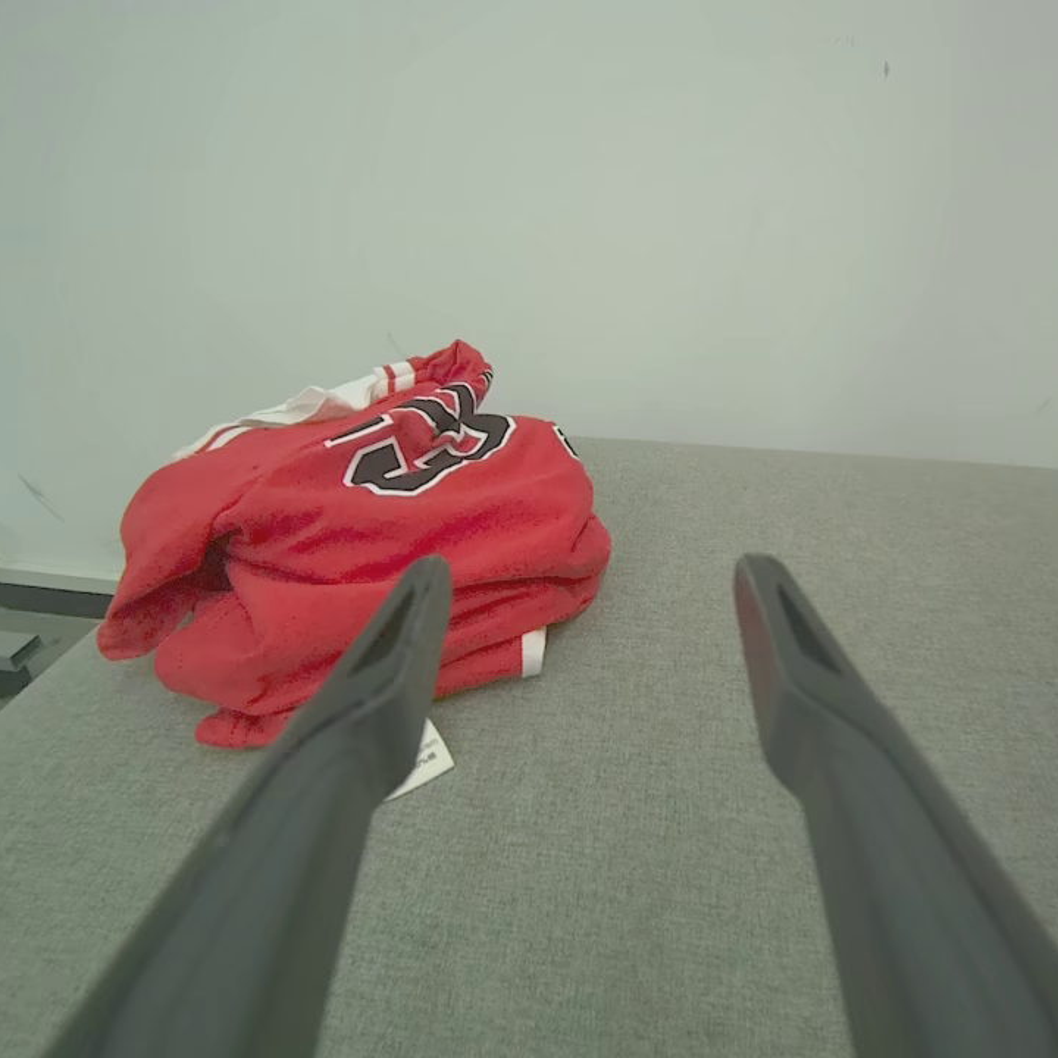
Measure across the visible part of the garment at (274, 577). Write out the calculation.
True span ≈ 21.1 cm
Edges: (98, 633), (588, 478)
Apparent span = sqrt((588 - 98)^2 + (633 - 478)^2) = 514 px
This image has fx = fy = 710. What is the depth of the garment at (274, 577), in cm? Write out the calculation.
Depth = focal length * true span / apparent span = 710 * 21.1 / 514 = 29.1 cm
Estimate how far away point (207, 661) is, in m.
0.255
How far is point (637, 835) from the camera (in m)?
0.229
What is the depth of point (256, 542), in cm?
28.7
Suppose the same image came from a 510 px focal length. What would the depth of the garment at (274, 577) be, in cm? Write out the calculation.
Depth = focal length * true span / apparent span = 510 * 21.1 / 514 = 20.9 cm
